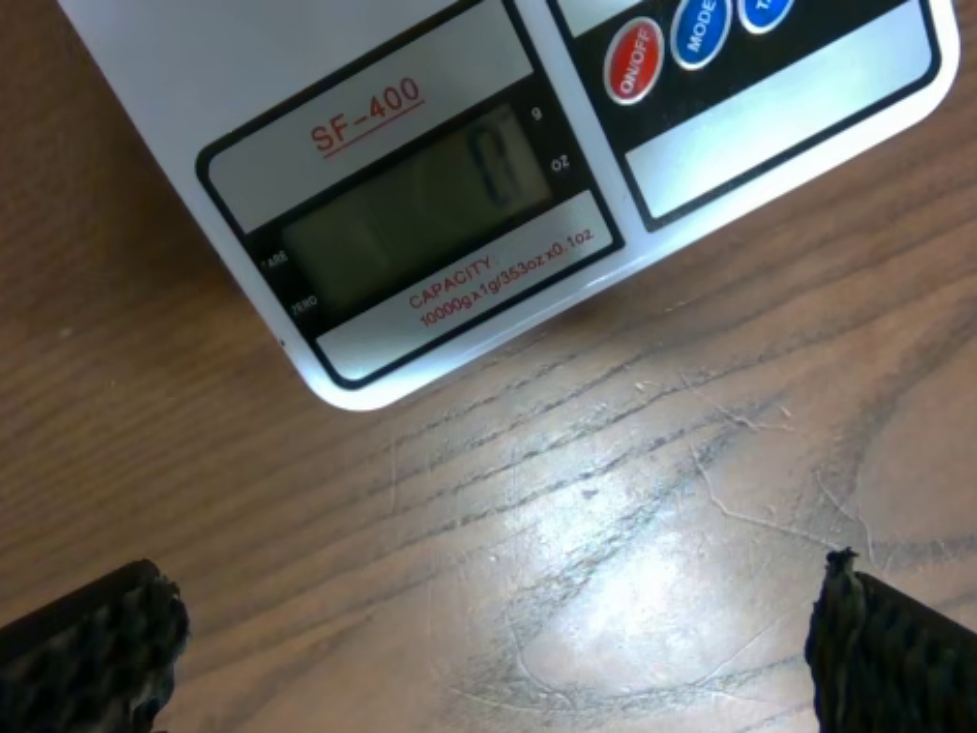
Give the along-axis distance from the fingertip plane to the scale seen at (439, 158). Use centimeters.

~6.6 cm.

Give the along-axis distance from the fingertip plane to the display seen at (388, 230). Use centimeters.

~6.4 cm.

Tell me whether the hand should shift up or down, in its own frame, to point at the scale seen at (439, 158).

Up.

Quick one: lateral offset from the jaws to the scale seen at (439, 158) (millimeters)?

11 mm left.

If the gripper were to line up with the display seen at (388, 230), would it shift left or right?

Left.

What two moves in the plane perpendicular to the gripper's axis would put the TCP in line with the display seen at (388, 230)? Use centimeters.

2.2 cm left; 3.8 cm up.

